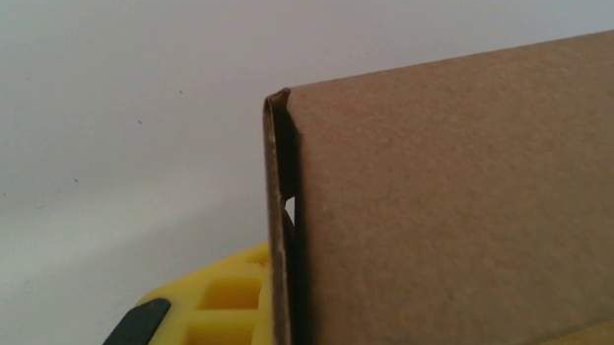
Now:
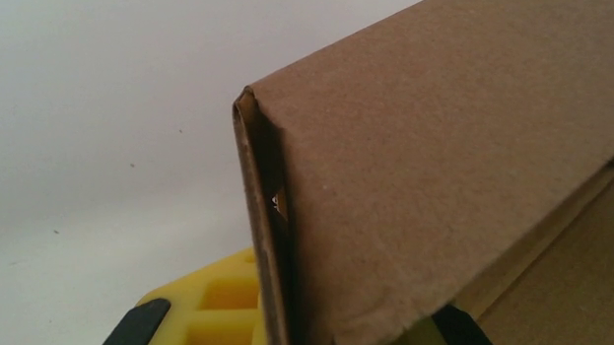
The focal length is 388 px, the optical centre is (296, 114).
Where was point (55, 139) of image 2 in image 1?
[65, 101]
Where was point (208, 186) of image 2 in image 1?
[206, 139]
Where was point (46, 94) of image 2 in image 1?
[53, 61]
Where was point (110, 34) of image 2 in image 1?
[107, 7]
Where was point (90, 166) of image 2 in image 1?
[99, 124]
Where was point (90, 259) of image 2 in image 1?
[106, 204]
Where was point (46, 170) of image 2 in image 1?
[60, 128]
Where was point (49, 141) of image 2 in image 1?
[60, 103]
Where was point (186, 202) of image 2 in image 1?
[188, 153]
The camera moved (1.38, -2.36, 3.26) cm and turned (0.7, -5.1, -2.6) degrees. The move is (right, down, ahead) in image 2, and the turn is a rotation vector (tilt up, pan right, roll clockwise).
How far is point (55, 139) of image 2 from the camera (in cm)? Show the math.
Match in image 1: (65, 101)
Lens distortion: small
With the camera's turn undone = (65, 101) rotated by (-0.7, 5.1, 2.6) degrees = (110, 97)
Shift in x = 110 - 55 = 55 px
Pixels from centre = 110 - 296 = -186 px
Depth = (focal length * move right - pixels from centre * move ahead) / shift = (388 * 1.38 - (-186) * 3.26) / 55 = (535.44 - (-606.36)) / 55 = 1141.8 / 55 = 20.8 cm
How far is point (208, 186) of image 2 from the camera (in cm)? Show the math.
Match in image 1: (206, 139)
Lens distortion: small
With the camera's turn undone = (206, 139) rotated by (-0.7, 5.1, 2.6) degrees = (241, 140)
Shift in y = 140 - 186 = -46 px
Pixels from centre = 140 - 114 = 26 px
Depth = (focal length * move down - pixels from centre * move ahead) / shift = (388 * (-2.36) - 26 * 3.26) / (-46) = (-915.68 - 84.76) / (-46) = -1000.44 / (-46) = 21.7 cm
